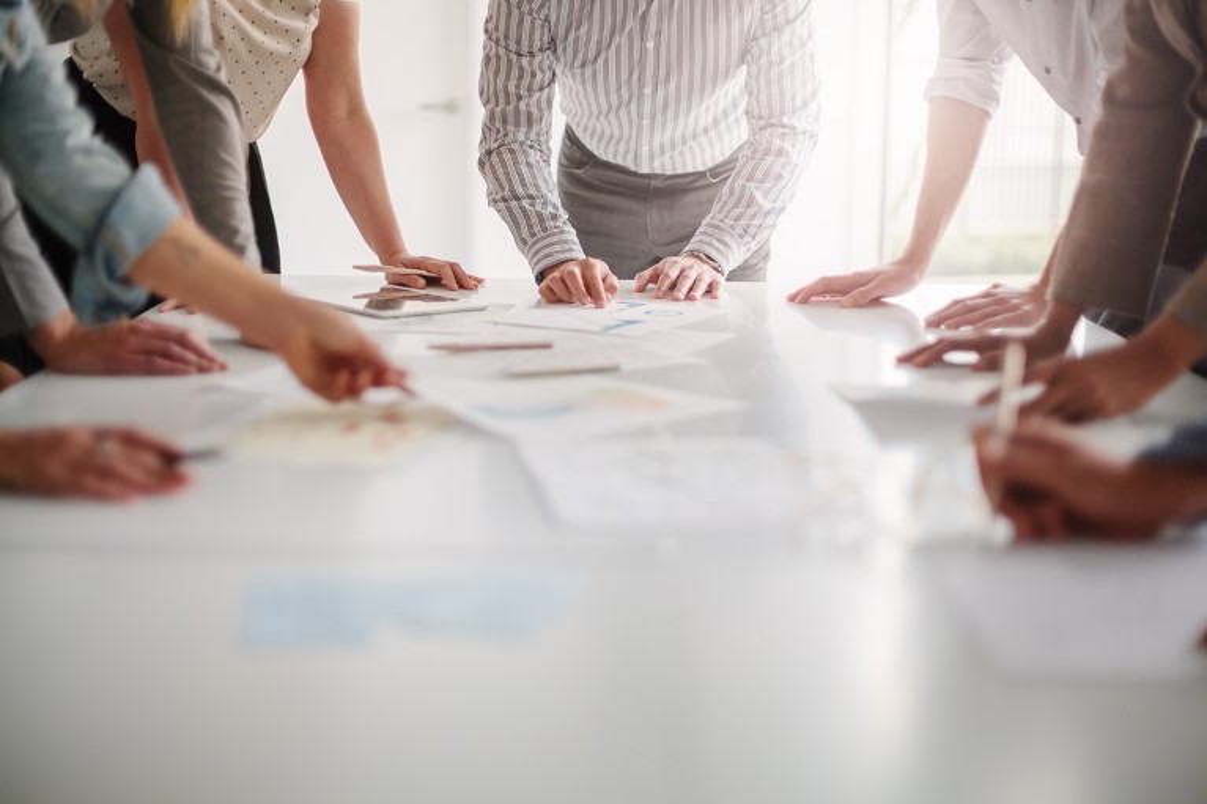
1. Let me check the distance from the grey trousers at pixel [641, 211] to the pen at pixel [1007, 411]. (in feet) Roughly is fine.
roughly 5 feet
